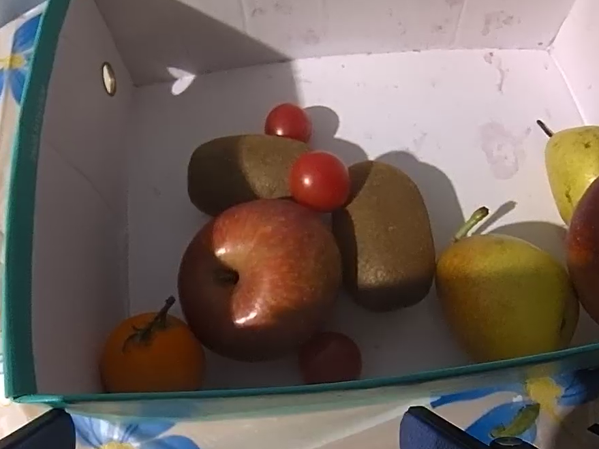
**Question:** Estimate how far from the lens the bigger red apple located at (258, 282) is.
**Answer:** 19 cm

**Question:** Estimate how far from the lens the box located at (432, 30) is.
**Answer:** 26 cm

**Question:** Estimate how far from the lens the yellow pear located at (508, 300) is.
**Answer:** 17 cm

